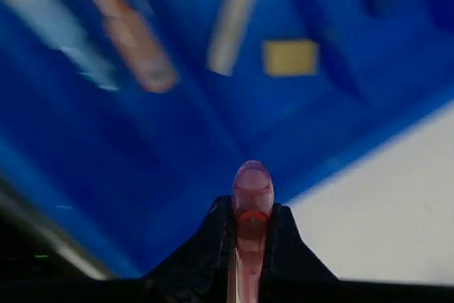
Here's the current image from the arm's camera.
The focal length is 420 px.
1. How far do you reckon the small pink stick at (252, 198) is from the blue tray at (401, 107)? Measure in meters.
0.143 m
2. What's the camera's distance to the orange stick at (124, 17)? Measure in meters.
0.230 m
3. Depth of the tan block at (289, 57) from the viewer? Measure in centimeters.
26.8 cm
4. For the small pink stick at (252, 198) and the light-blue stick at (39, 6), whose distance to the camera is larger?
the light-blue stick
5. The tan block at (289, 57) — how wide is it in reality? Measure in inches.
0.9 in
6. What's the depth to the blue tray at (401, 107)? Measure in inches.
9.2 in
